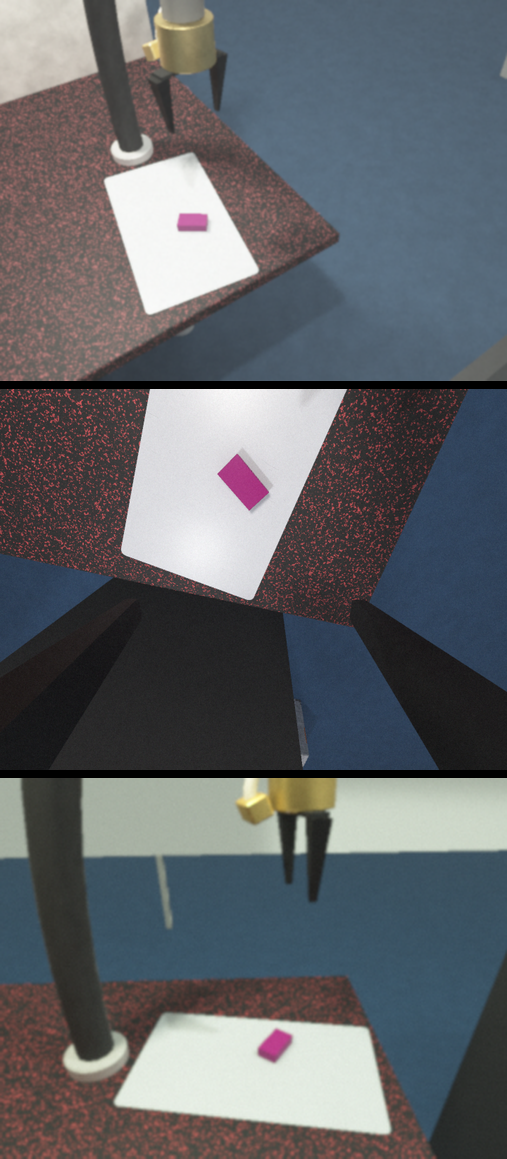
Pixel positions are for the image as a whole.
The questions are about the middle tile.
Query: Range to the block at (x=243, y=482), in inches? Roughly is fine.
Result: 12 inches
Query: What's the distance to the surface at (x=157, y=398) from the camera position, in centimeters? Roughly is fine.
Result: 29 centimeters
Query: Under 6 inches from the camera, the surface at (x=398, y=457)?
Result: No
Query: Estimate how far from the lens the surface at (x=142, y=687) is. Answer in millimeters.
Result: 612 millimeters
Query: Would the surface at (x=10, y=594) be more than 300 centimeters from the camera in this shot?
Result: No
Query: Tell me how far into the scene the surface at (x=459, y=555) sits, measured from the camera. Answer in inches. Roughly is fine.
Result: 44 inches
